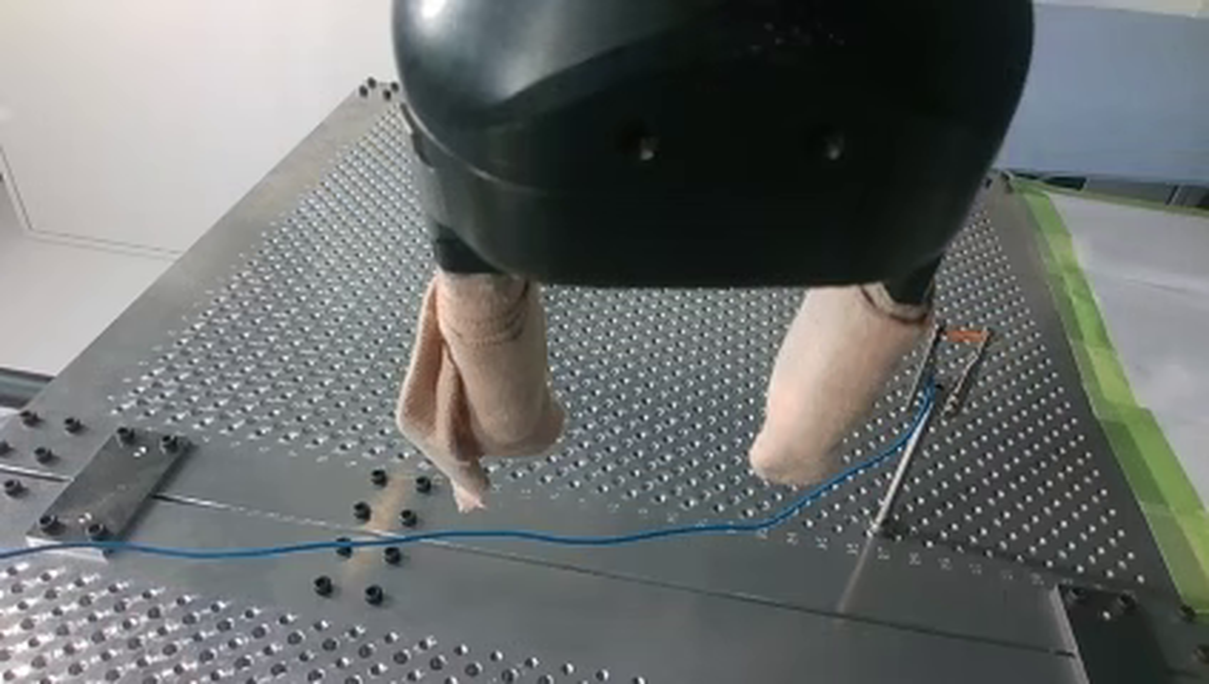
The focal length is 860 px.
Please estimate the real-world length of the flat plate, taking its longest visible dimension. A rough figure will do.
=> About 9 centimeters
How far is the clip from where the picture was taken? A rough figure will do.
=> About 50 centimeters
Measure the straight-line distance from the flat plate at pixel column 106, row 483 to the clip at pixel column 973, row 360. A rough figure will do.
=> About 53 centimeters
